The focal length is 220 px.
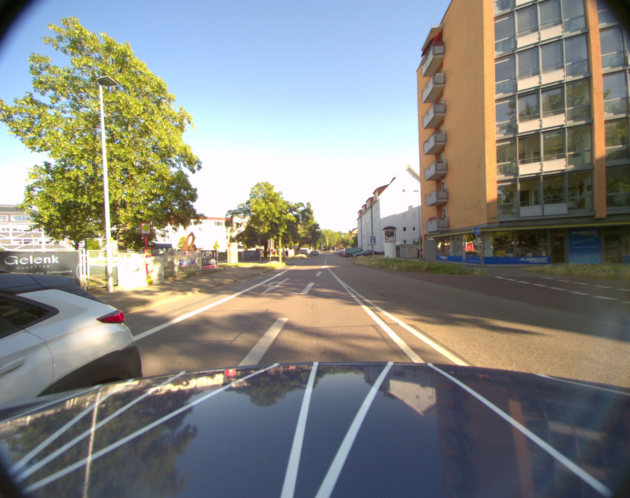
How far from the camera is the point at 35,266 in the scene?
23.7ft

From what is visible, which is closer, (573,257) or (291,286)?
(291,286)

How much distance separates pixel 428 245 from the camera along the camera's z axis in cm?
2577

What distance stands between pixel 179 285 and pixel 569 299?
1607cm

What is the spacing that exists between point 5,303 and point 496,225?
19.9 meters

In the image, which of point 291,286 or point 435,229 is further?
point 435,229

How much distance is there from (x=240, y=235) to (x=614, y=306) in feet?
146

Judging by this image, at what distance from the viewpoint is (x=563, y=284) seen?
9.50 m

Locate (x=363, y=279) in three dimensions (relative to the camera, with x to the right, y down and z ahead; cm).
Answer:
(273, 160, 1281)

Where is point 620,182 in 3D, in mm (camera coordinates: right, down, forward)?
(18918, -4273, 13772)

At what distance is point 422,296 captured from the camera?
8.11 m

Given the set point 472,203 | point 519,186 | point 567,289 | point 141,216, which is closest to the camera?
point 567,289

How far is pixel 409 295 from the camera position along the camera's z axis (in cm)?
811

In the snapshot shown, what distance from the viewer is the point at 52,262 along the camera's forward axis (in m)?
7.63

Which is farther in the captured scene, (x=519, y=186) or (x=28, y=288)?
(x=519, y=186)

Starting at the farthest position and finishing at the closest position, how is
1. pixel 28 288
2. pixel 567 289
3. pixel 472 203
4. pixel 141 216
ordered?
pixel 472 203
pixel 141 216
pixel 567 289
pixel 28 288

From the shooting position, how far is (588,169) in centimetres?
1326

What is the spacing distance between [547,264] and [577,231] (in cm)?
271

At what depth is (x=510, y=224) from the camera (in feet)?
49.1

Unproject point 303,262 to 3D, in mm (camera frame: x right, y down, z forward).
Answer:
(-1896, 1579, 32997)

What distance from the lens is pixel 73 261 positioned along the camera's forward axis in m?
8.14

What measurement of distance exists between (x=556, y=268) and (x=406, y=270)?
7.77 meters

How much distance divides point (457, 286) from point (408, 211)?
4059 cm
